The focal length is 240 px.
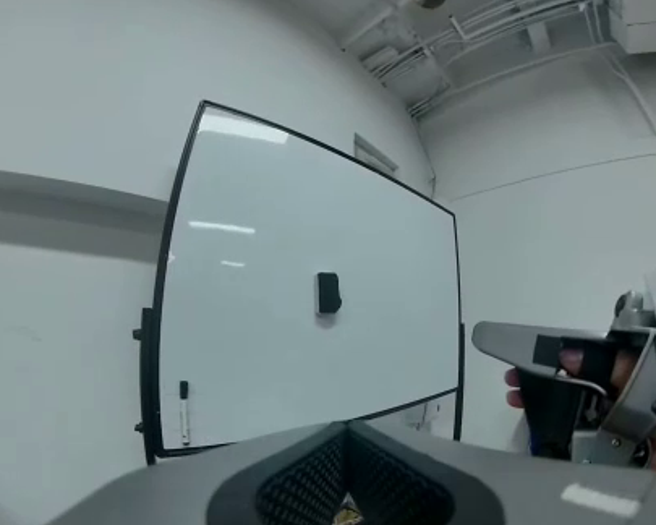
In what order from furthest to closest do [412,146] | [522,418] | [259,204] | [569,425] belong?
[412,146] → [522,418] → [259,204] → [569,425]

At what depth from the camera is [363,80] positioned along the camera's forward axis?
65.99 inches

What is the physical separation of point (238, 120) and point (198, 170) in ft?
0.68

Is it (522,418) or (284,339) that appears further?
(522,418)

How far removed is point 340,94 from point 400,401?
1.70 m

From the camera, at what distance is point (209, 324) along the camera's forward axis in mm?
514

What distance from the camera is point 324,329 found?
26.18 inches

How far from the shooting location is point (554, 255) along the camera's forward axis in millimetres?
1280

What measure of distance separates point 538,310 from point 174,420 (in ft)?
6.39

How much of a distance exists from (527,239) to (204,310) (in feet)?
6.37

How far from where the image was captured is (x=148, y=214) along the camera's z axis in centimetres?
72.8

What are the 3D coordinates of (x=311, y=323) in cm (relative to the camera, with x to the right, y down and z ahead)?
(-4.6, 16.4, 64.8)

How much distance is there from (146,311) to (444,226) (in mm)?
1214

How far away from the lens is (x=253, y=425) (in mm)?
498

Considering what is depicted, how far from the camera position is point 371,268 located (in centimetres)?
80.9

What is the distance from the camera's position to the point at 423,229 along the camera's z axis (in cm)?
102.9

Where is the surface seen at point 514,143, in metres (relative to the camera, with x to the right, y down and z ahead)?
(1.458, -1.028, 1.609)

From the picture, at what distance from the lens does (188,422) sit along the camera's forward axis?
43.0cm

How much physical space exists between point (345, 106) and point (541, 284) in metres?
1.72

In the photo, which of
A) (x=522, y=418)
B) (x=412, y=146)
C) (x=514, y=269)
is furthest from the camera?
(x=412, y=146)

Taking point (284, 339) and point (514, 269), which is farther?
point (514, 269)

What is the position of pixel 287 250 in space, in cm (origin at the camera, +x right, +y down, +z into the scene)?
(-10.8, -3.3, 65.9)

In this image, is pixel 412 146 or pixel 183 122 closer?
pixel 183 122
